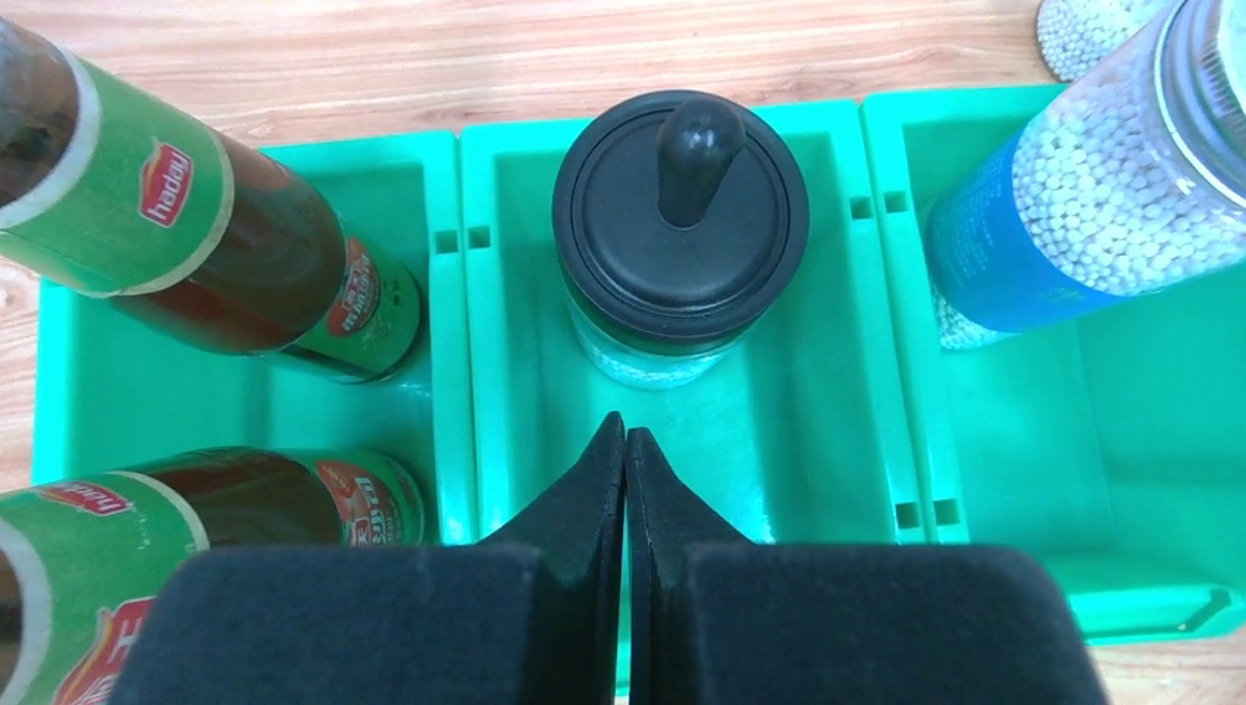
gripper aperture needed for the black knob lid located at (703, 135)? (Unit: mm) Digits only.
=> 14
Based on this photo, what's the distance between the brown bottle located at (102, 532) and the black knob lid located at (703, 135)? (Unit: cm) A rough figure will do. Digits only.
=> 12
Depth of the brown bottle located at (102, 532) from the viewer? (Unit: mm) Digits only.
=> 102
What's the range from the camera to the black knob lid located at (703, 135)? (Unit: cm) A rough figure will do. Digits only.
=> 11
